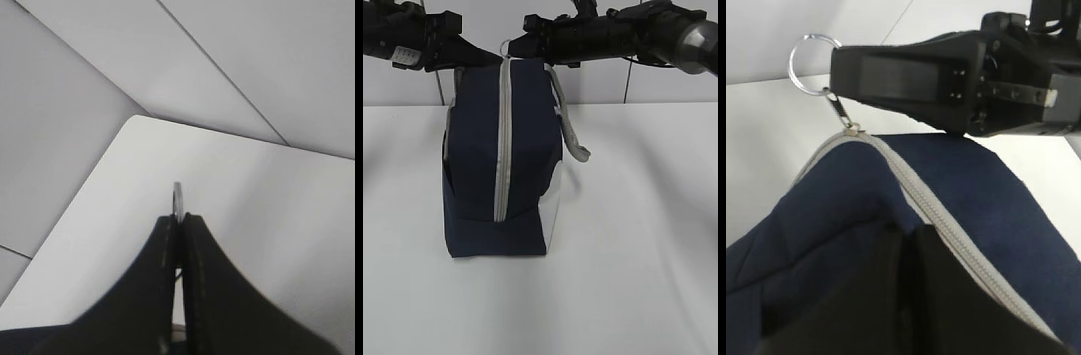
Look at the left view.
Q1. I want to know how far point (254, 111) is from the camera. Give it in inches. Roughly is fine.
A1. 15

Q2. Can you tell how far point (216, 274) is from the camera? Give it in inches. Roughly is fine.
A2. 3

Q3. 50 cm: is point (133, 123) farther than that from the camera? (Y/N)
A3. Y

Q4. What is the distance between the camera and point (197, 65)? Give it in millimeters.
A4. 359

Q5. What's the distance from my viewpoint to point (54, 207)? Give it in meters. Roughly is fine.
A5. 0.72

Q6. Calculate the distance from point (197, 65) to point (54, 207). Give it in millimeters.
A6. 482

